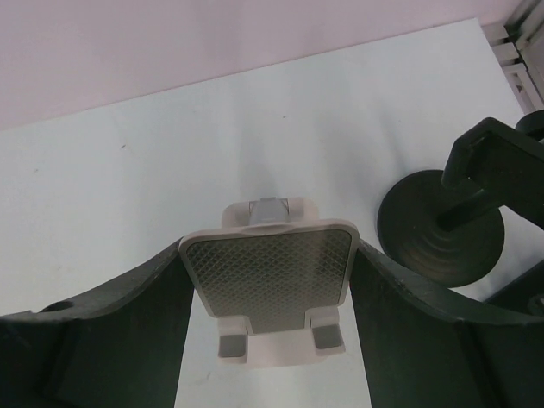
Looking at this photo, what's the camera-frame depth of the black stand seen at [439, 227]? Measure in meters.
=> Maybe 0.303 m.
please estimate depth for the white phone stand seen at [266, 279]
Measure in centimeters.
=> Looks like 13.9 cm.
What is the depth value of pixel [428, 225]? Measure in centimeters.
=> Close to 30.5 cm.
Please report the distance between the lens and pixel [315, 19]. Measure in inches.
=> The camera is 13.4 in from pixel [315, 19].
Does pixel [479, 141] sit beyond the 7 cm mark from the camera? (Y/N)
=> Y
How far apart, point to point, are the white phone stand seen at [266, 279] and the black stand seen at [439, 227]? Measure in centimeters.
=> Approximately 22.5 cm.
